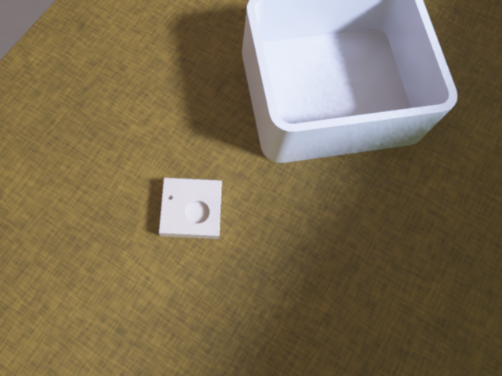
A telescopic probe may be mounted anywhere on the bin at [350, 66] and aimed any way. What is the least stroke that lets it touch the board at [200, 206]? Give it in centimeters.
6.0 cm.
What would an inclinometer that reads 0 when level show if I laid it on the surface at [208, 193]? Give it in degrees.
0 degrees.
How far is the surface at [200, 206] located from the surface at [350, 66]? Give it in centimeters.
24.9 cm.
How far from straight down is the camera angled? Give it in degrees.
20 degrees.
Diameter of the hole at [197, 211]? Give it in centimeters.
2.5 cm.
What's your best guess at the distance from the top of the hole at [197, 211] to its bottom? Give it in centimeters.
0.7 cm.
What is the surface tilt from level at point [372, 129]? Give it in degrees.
90 degrees.
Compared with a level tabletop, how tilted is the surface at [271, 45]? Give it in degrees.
1 degree.
